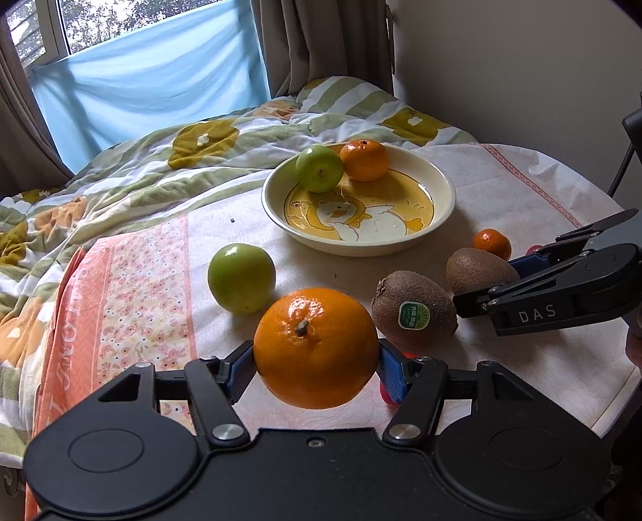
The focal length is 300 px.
<question>By the rule that equal-sized things look smaller with distance, which of two equal-sized objects at these positions would seem smallest, the green apple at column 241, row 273 or the orange at column 315, row 340?</question>
<answer>the green apple</answer>
<question>Which statement about distance from the camera is true: the green apple is nearer or the orange at column 315, row 340 is nearer?</question>
<answer>the orange is nearer</answer>
<question>With the camera held level facing north, which way from centre lies the cream bowl at column 433, row 181, east or west?</question>
<answer>east</answer>
<question>Say someone nudges the cream bowl at column 433, row 181 straight away from the middle of the picture. Would it slide left or right?</question>
<answer>right</answer>
